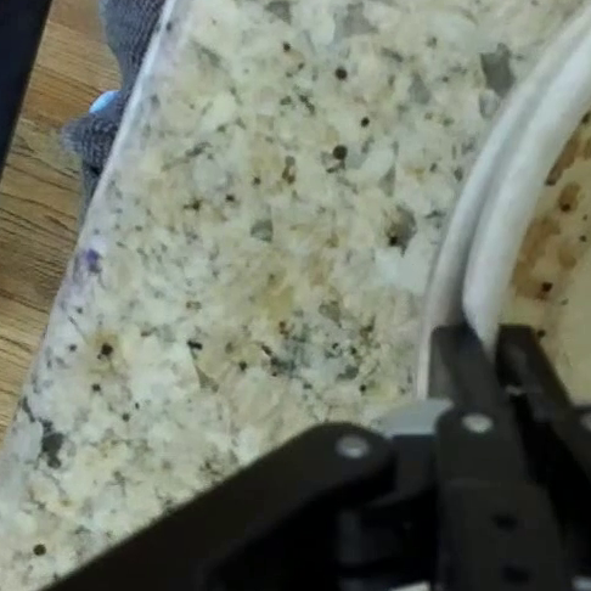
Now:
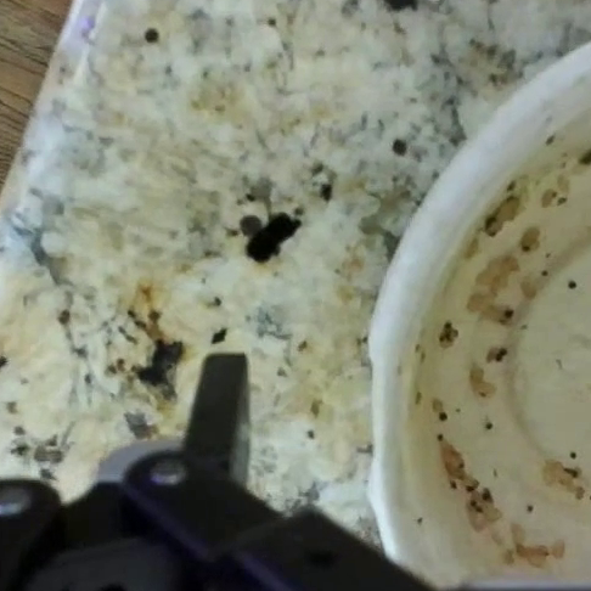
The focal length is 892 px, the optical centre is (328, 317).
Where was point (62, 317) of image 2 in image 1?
out of view
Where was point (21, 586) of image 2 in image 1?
on the gripper
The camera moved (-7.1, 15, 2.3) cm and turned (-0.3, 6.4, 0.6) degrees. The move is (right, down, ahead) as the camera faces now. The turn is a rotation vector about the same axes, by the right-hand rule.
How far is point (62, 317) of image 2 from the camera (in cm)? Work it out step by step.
In image 1: out of view, so can't triangulate
Estimated depth ~ 25.5 cm
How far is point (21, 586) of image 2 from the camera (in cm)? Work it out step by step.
In image 1: it moves with the camera, so can't triangulate
Estimated depth ~ 9.6 cm
